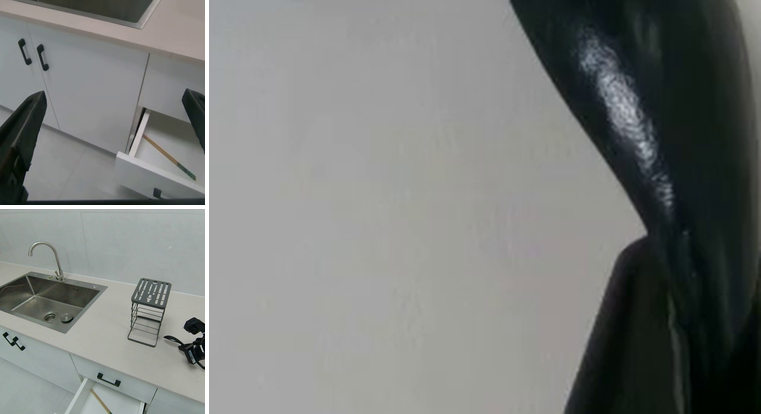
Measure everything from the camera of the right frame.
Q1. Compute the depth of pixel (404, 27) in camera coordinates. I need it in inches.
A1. 7.0

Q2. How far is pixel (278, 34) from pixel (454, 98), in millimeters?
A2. 39

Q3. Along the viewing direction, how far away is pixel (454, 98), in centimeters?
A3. 17.4

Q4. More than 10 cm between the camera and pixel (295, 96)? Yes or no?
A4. yes

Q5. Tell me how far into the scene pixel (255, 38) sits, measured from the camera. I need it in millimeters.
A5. 181

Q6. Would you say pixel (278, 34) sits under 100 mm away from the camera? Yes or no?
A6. no

